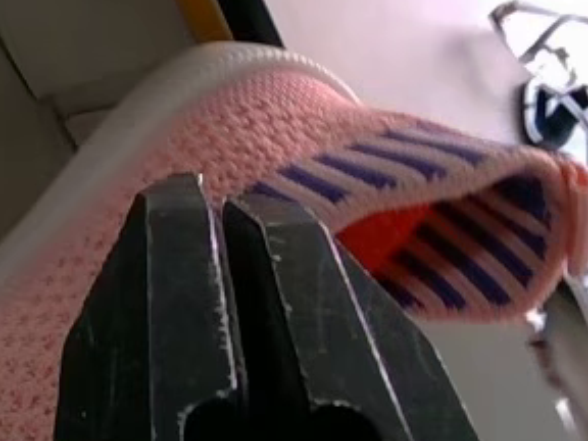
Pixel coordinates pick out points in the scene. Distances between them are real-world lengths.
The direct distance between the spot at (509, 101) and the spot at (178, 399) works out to 17 in.
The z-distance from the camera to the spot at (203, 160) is 5 in.
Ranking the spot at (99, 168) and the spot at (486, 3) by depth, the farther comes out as the spot at (486, 3).
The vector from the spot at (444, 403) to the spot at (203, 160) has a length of 3 in.
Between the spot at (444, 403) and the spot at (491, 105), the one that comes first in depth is the spot at (444, 403).
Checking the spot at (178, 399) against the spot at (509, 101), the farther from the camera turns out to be the spot at (509, 101).
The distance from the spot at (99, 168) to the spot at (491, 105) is 13 in.
